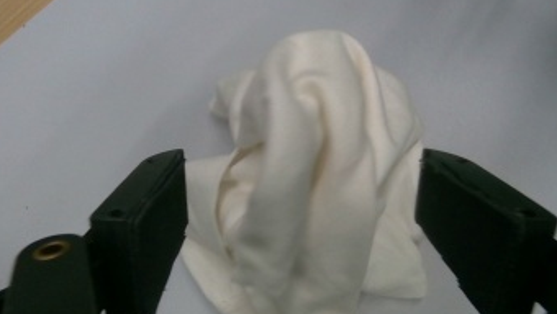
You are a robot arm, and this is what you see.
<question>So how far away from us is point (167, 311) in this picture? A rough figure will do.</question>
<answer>~23 cm.</answer>
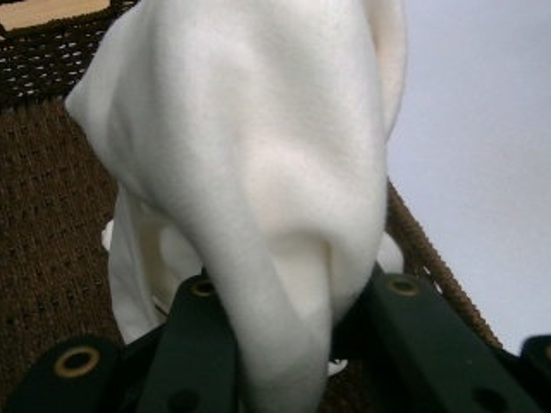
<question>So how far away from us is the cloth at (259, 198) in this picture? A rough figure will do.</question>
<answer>~7 cm.</answer>
